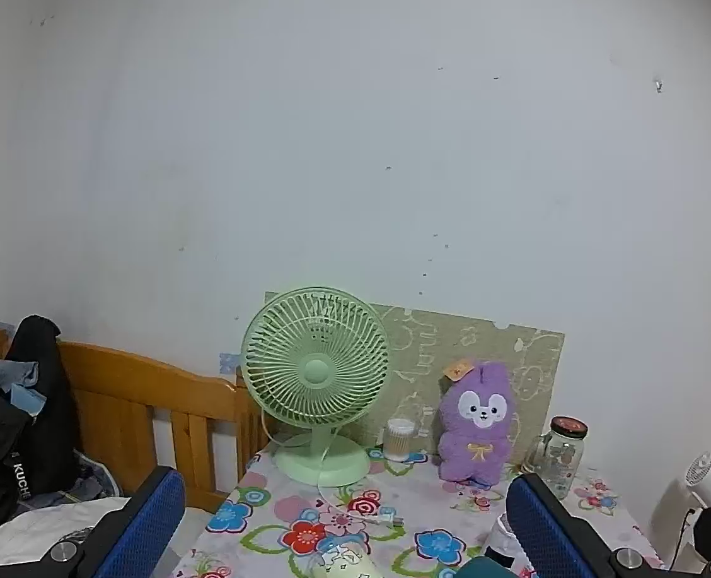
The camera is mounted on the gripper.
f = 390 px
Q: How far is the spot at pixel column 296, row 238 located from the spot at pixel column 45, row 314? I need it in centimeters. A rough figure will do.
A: The distance is about 74 centimeters.
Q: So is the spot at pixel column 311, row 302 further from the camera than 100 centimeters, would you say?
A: no
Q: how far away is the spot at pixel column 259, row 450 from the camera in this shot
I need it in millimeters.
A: Somewhere near 724 millimeters.
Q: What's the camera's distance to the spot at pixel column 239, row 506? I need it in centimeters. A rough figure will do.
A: 49 centimeters or so.
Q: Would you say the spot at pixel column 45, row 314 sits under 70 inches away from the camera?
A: yes
